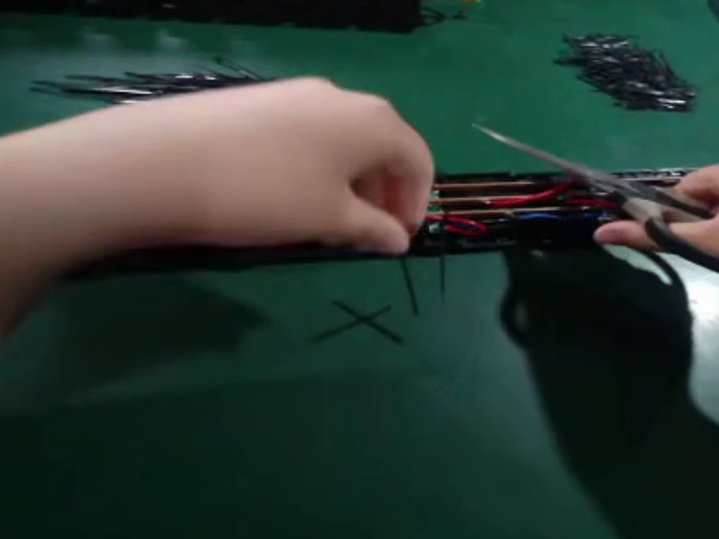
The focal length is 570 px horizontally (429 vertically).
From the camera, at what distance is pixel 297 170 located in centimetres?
15.8

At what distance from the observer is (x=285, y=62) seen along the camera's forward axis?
1.284 feet

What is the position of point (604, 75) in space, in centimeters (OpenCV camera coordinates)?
(19.6, -19.9, 40.4)

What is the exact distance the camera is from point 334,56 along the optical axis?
0.40 m

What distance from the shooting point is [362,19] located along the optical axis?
413 millimetres

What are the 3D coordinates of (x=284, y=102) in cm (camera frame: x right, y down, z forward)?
(-2.3, -6.3, 15.7)

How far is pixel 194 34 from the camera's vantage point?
15.85 inches

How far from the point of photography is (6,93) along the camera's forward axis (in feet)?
1.14

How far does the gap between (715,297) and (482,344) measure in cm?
14.0

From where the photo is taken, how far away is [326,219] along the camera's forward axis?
0.18 metres

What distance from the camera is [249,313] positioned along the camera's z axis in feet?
0.97

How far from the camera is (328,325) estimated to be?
295 millimetres

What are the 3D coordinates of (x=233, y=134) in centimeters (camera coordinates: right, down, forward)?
(-3.3, -4.6, 14.4)
